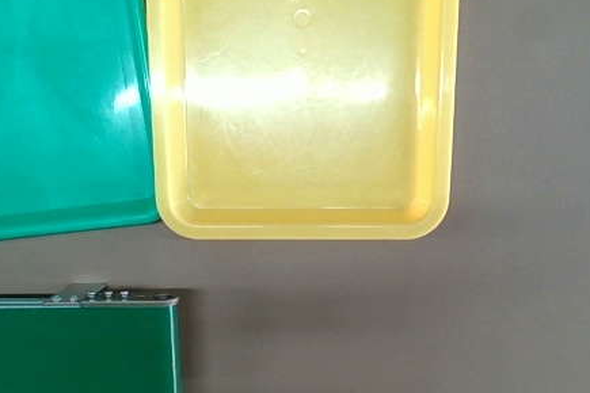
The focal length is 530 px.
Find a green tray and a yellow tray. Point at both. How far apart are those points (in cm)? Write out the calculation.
Green tray: pixel (4, 23), depth ≈ 47.0 cm
Yellow tray: pixel (303, 31), depth ≈ 47.0 cm
Difference across the image ≈ 27.0 cm
Depth difference = 47.0 − 47.0 = 0.0 cm
Total distance = √(difference across the image² + depth difference²) = √(27.0² + 0.0²) = 27.0 cm
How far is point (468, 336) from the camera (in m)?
0.526
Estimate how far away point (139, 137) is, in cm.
48.9
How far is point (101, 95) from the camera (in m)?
0.482
